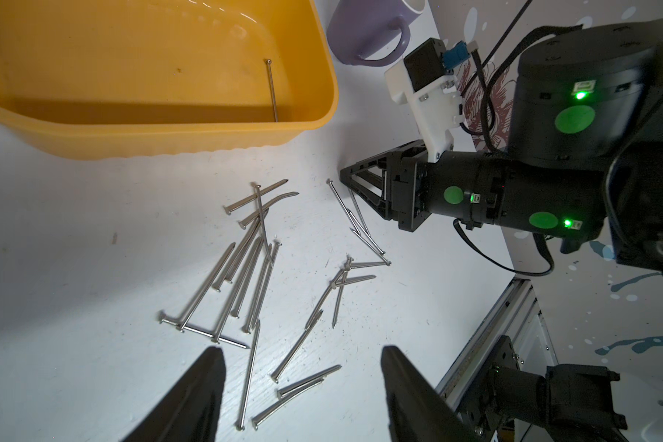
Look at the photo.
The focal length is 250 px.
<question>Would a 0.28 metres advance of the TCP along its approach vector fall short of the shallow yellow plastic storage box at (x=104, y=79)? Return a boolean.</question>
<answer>false</answer>
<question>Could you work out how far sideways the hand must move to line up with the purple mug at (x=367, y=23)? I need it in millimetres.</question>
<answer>Approximately 73 millimetres to the right.</answer>
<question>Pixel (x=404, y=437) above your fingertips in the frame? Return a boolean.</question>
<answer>False.</answer>
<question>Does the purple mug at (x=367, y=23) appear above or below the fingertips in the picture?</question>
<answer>The purple mug at (x=367, y=23) appears above the fingertips in the picture.</answer>
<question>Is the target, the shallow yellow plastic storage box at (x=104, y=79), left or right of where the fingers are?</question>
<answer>Going by the photo, left.</answer>
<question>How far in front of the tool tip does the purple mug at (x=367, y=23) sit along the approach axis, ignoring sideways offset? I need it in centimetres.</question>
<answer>29.6 centimetres from the fingertips.</answer>
